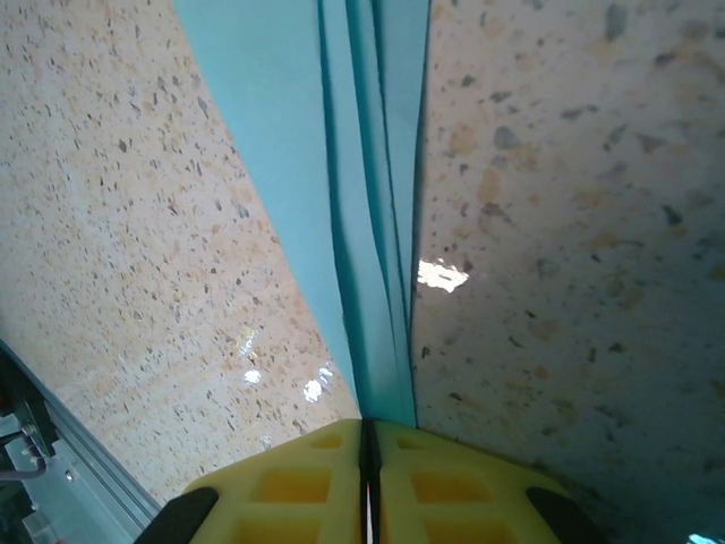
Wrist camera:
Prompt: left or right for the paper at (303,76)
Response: It's left for the paper at (303,76).

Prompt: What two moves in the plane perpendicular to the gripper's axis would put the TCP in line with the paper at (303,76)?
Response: The gripper should go 0.011 m to the left and 0.070 m up.

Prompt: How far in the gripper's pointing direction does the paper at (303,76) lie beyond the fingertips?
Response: Still 0.009 m.

